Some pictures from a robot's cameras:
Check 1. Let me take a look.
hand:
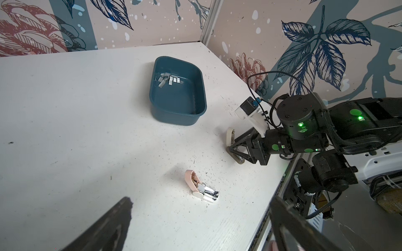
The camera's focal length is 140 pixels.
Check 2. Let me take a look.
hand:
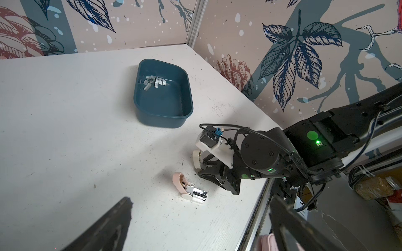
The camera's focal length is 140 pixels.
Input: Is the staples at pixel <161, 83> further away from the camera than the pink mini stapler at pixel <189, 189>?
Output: yes
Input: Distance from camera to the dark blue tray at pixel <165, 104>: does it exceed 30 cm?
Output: yes
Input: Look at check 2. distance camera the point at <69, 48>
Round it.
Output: 48 cm
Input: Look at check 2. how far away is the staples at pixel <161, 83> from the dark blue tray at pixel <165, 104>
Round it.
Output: 10 cm
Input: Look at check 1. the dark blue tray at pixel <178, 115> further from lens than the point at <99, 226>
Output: yes
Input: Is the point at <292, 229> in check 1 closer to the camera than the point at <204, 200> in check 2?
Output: yes
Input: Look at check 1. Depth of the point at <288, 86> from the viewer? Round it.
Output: 65 cm
